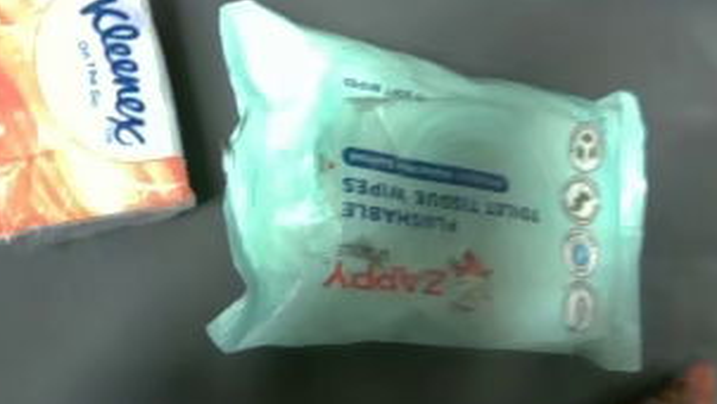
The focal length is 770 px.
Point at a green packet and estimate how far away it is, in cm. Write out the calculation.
Location: (435, 203)
Opposite edges: (423, 343), (436, 65)
Size in the image = √((436 − 423)² + (343 − 65)²) = 278 px
True size ≈ 7.4 cm
Depth = focal length × true size ÷ size in the image = 770 × 7.4 ÷ 278 = 20.5 cm
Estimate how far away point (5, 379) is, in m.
0.17
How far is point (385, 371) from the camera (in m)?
0.21
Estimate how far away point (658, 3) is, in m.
0.26
